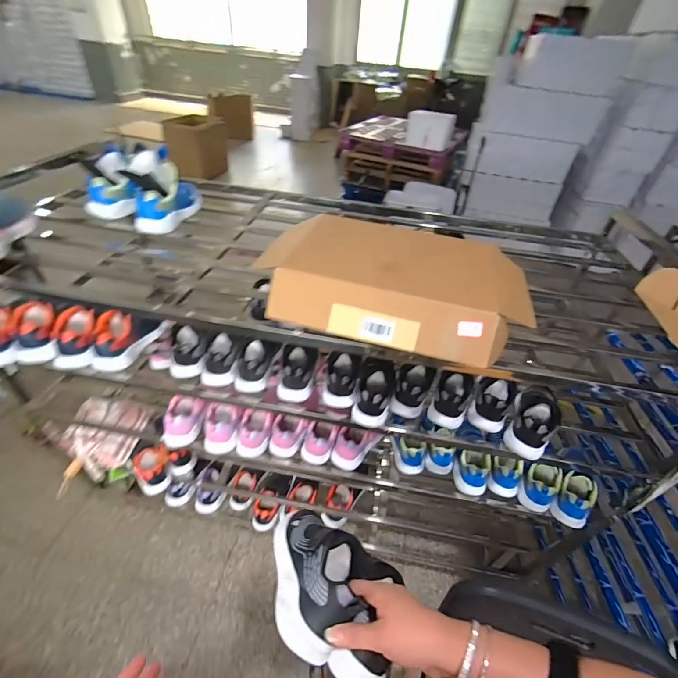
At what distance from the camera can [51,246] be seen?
880mm

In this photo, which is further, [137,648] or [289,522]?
[137,648]

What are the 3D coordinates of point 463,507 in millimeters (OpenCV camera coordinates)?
(483, 651, 1351)

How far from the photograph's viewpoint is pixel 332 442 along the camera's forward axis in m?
0.859

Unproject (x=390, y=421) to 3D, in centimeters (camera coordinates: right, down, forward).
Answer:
(10.8, 17.2, 72.7)

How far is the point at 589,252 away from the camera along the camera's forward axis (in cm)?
99.4

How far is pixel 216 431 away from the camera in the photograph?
849mm

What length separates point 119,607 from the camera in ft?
3.518

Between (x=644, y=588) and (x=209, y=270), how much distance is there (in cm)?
139.2

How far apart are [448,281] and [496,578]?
1.110 m

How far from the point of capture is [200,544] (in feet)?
4.028

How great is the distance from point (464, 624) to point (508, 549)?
3.287 feet

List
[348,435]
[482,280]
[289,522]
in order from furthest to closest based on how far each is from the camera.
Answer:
1. [348,435]
2. [482,280]
3. [289,522]

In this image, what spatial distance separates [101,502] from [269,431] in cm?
90.5

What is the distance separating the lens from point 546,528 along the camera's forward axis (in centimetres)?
124.2

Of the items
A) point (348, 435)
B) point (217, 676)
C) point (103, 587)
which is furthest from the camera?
point (103, 587)

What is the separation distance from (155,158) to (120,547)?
48.59 inches

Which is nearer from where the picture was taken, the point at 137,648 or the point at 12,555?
the point at 137,648

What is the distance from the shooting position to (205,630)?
1.048 metres

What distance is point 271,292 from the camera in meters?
0.578

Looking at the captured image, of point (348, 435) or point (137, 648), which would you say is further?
point (137, 648)

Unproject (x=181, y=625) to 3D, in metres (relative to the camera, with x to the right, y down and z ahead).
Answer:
(-0.479, 0.872, 1.063)

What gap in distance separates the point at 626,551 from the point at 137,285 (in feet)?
5.561
